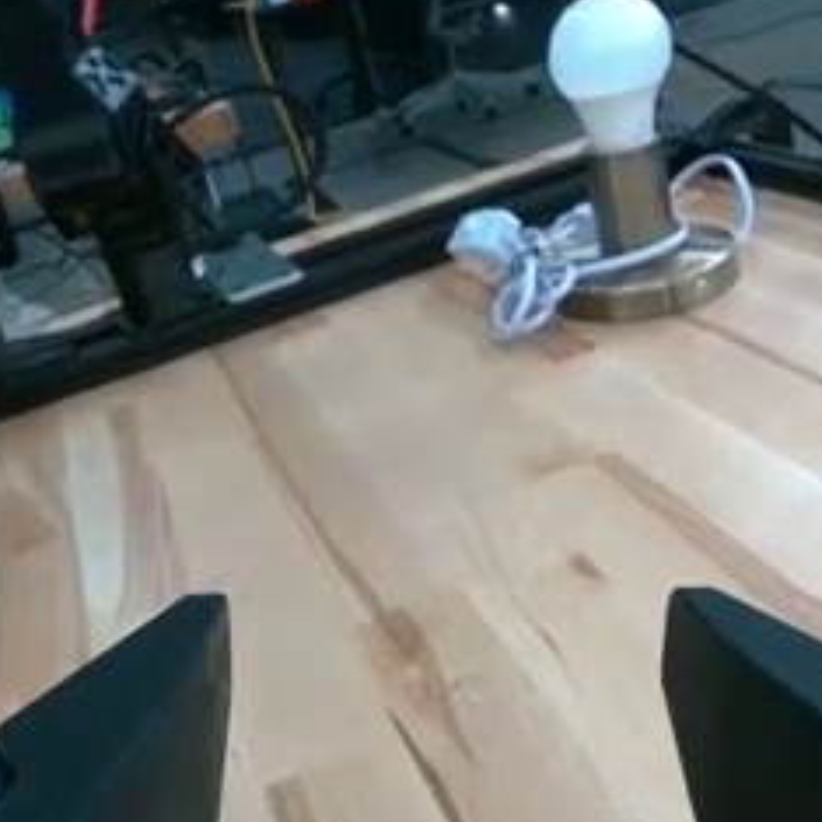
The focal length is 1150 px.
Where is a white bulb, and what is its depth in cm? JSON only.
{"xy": [606, 36], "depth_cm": 57.4}
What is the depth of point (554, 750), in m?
0.320
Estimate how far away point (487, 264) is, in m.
0.659
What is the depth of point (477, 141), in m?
4.028
